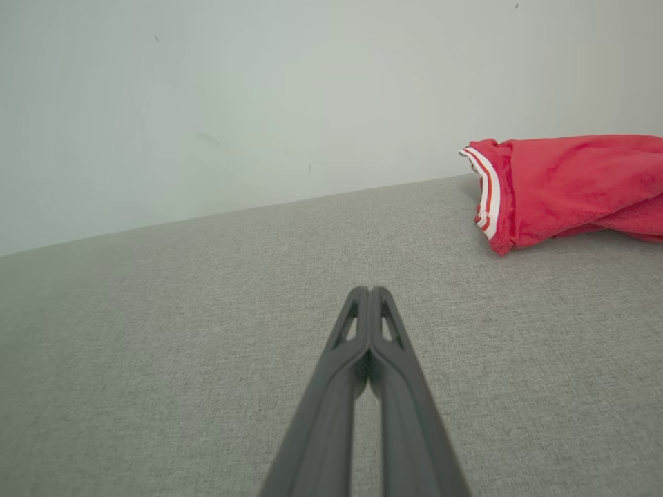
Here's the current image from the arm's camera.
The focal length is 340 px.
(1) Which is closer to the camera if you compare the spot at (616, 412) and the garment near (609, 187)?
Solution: The nearer one is the spot at (616, 412).
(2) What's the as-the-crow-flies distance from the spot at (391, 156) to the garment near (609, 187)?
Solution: Approximately 41.2 centimeters.
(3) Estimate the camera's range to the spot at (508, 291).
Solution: It's about 22.9 centimeters away.
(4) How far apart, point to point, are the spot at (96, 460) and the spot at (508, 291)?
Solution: It's about 26.9 centimeters.
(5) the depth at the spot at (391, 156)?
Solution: 61.3 centimeters, roughly.
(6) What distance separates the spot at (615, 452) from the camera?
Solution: About 14.0 centimeters.
